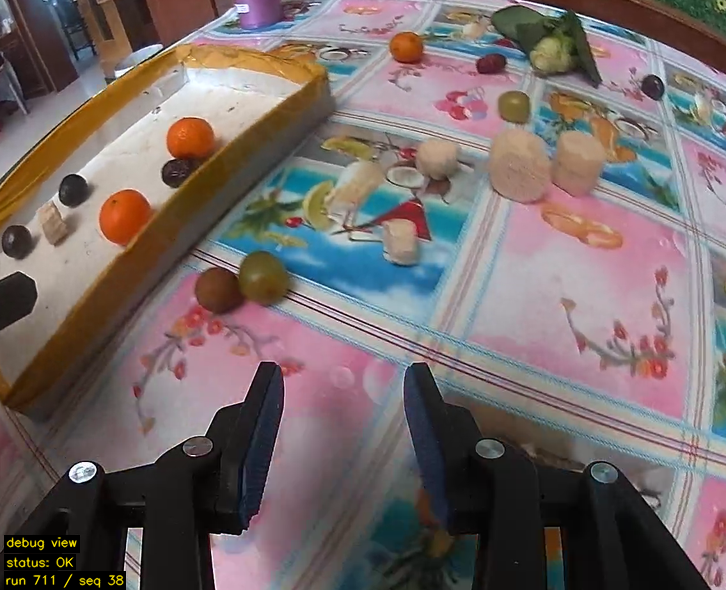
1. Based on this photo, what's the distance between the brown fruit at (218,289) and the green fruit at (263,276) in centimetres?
2.3
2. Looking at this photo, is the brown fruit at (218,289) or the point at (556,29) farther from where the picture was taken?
point at (556,29)
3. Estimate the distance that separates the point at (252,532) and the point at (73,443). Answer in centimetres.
10.2
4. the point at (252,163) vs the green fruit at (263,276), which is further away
point at (252,163)
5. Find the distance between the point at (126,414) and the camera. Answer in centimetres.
15.5
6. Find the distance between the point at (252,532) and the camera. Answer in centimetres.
12.8
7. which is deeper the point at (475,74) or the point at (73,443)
point at (475,74)
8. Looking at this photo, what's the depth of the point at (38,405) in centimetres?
14.0
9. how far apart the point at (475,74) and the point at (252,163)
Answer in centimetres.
22.2
